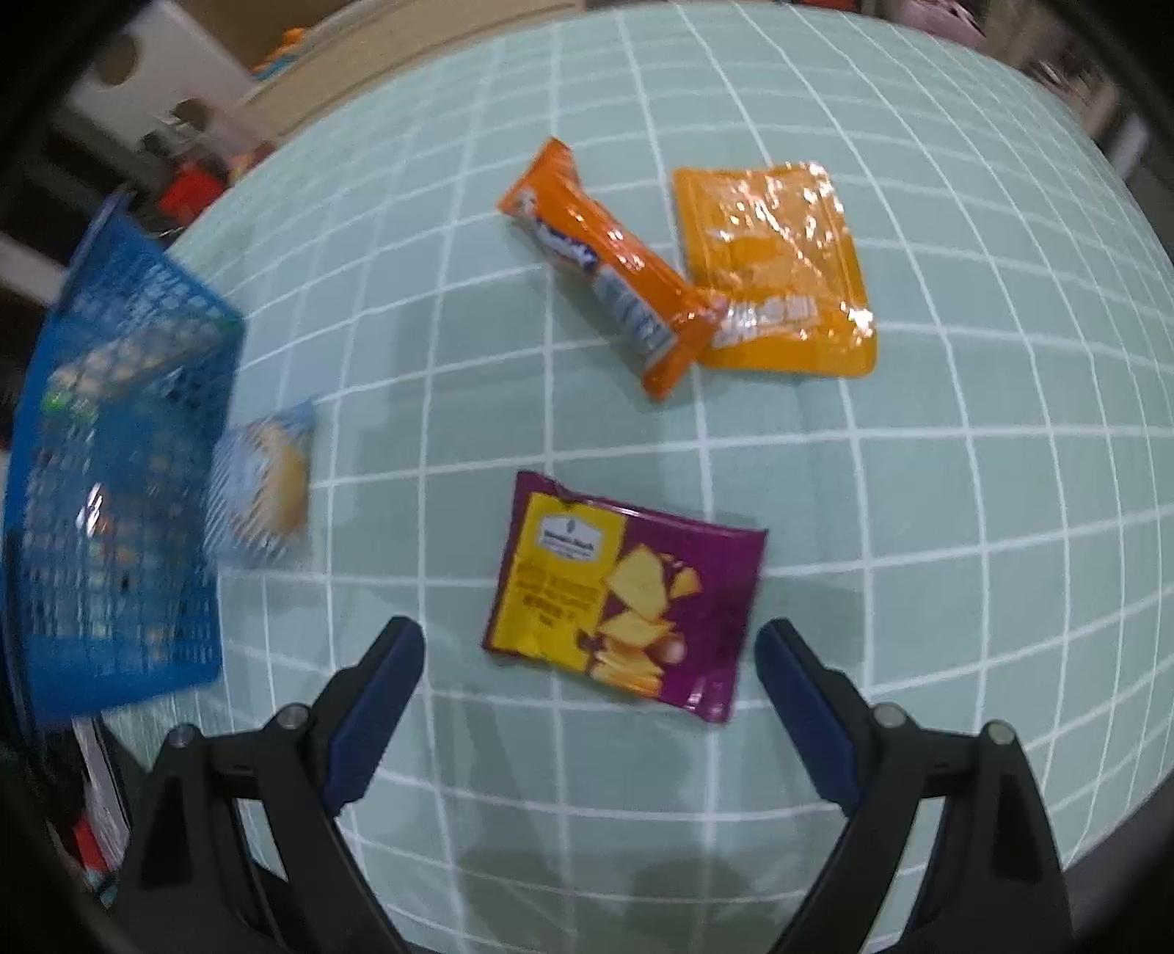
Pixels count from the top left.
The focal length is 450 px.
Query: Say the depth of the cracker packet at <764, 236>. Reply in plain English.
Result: Somewhere near 12.2 cm.
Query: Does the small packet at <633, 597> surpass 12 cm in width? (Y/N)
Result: N
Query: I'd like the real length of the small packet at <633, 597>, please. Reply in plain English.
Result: 7.0 cm.
